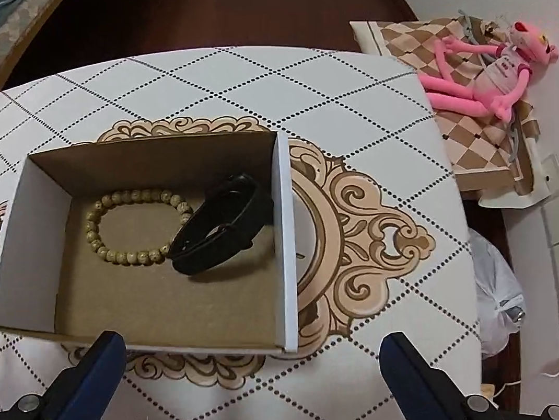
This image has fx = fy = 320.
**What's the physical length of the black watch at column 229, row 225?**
7 cm

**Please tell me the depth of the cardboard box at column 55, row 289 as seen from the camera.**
22 cm

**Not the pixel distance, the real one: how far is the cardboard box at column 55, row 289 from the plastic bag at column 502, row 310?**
67 cm

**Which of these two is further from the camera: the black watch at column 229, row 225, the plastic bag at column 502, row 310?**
The plastic bag

